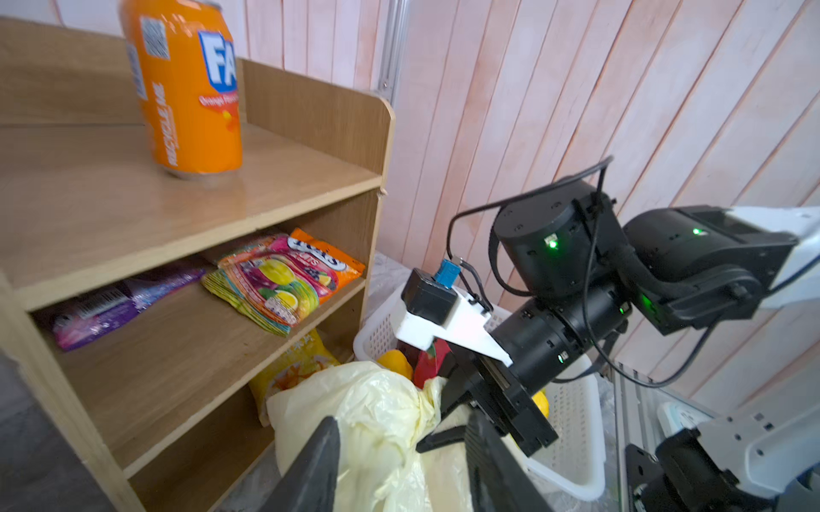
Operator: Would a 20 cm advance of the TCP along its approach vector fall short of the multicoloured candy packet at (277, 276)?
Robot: yes
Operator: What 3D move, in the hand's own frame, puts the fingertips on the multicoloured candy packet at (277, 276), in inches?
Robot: left: 5.8, down: 3.2, forward: 9.8
